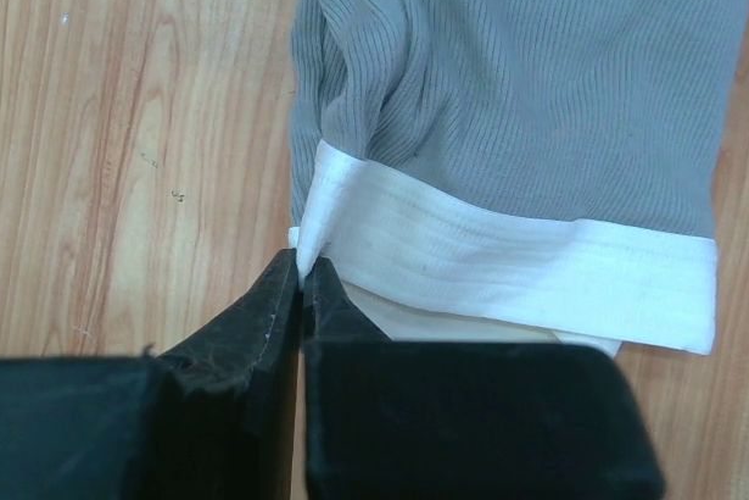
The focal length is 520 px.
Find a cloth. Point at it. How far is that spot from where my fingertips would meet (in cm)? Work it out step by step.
Where the fingertips would meet: pixel (304, 267), depth ≈ 14.9 cm
Cloth: pixel (515, 42), depth ≈ 15.2 cm
Ahead = object depth − fingertip depth = 15.2 − 14.9 = 0.3 cm
Right of the fingertips ≈ 6.2 cm
Down from the fingertips ≈ -6.5 cm
Straight-line distance = √(ahead² + right² + down²) = √(0.3² + 6.2² + (-6.5)²) = 9.0 cm
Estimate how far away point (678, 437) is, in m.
0.174
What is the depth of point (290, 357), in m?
0.093
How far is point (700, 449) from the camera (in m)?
0.174
